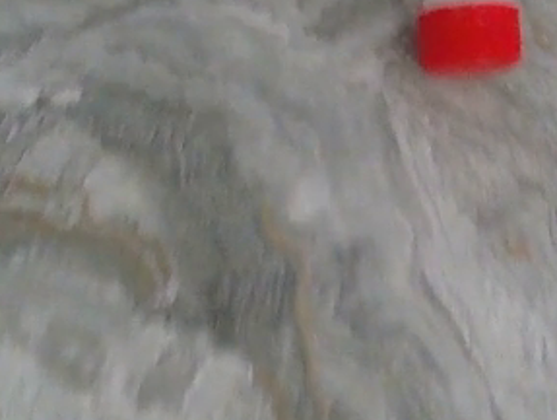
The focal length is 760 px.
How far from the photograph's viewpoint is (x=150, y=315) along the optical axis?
213 mm

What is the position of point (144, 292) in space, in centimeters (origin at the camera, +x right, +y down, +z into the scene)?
(-3.6, 2.2, 21.4)

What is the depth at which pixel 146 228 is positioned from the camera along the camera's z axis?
0.708 ft

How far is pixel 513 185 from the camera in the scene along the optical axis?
230mm

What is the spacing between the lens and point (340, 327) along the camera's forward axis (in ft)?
0.717

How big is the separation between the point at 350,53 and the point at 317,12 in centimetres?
1.6

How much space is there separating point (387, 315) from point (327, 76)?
73 millimetres

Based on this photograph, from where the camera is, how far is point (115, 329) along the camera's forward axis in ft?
0.694

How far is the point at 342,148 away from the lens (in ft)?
0.740

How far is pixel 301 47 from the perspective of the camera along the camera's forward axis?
22.8 centimetres

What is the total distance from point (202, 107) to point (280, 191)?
1.28 inches

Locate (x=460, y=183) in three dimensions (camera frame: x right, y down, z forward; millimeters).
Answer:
(56, -8, 229)

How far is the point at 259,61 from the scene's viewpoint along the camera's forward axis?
226 mm

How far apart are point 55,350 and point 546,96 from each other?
0.538 feet

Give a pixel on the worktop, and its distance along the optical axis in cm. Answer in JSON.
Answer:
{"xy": [228, 236], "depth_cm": 21.8}
